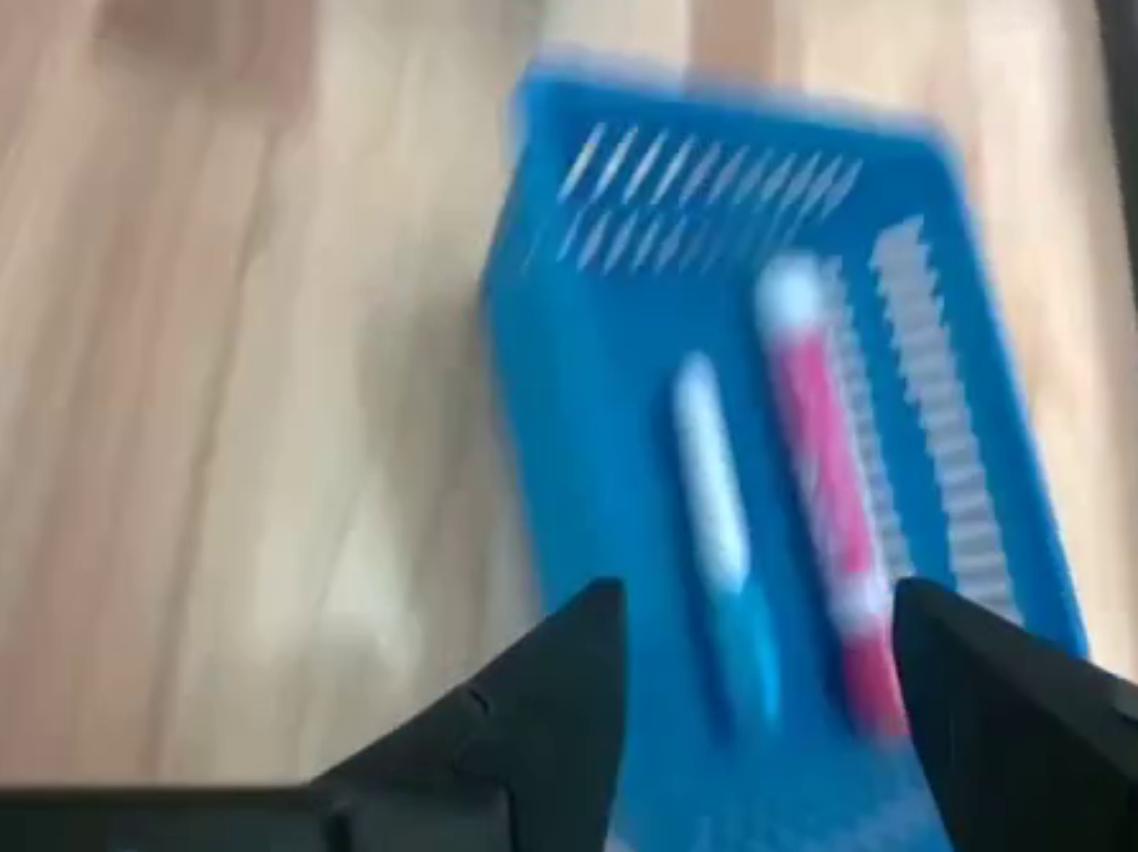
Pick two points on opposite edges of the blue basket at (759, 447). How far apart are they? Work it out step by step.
Physical span ≈ 11.8 cm
Opposite edges: (530, 536), (1027, 421)
Span in pixels = √((1027 - 530)² + (536 - 421)²) = 510 px
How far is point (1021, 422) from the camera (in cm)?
19.5
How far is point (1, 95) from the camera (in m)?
0.14
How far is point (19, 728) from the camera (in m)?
0.13
